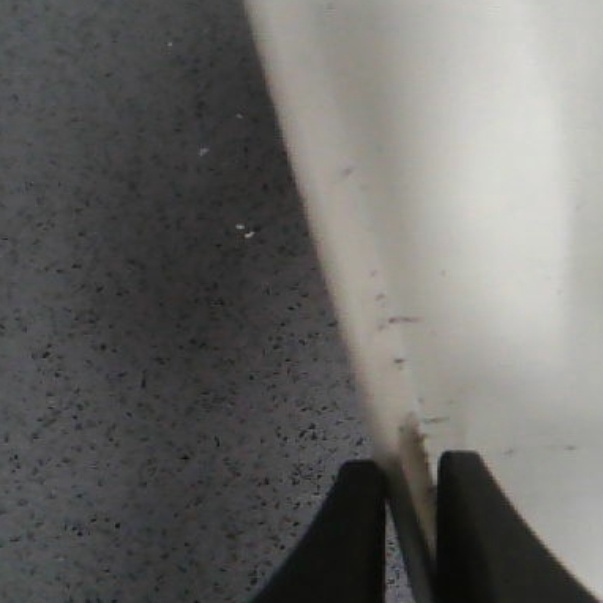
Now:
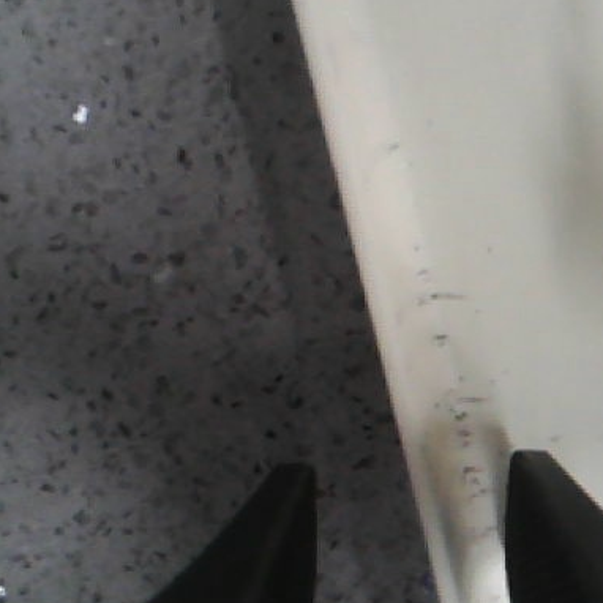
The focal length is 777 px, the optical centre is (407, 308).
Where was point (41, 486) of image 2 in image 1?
[176, 324]
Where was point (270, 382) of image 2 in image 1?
[292, 284]
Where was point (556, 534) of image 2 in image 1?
on the gripper
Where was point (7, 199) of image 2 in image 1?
[183, 195]
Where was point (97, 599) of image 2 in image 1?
[194, 379]
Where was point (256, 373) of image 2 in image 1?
[286, 280]
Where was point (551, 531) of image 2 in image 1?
on the gripper
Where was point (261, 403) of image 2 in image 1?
[286, 293]
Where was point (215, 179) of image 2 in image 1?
[278, 197]
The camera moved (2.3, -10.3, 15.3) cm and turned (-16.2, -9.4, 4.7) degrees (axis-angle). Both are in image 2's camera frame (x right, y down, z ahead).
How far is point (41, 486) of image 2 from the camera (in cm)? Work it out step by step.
Same point in image 1: (176, 324)
Lens distortion: small
Corrected for the turn = (176, 324) rotated by (16.2, 9.4, -4.7) degrees = (298, 117)
Shift in y = 117 − 486 = -369 px
Pixels from centre = 117 − 308 = -191 px
Depth = (focal length × move down − pixels from centre × move ahead) ÷ shift = (777 × (-10.3) − (-191) × 15.3) ÷ (-369) = (-8003.1 − (-2922.3)) ÷ (-369) = -5080.8 ÷ (-369) = 13.8 cm
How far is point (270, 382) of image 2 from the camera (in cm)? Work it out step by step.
Same point in image 1: (292, 284)
Lens distortion: small
Corrected for the turn = (292, 284) rotated by (16.2, 9.4, -4.7) degrees = (408, 62)
Shift in y = 62 − 382 = -320 px
Pixels from centre = 62 − 308 = -246 px
Depth = (focal length × move down − pixels from centre × move ahead) ÷ shift = (777 × (-10.3) − (-246) × 15.3) ÷ (-320) = (-8003.1 − (-3763.8)) ÷ (-320) = -4239.3 ÷ (-320) = 13.2 cm
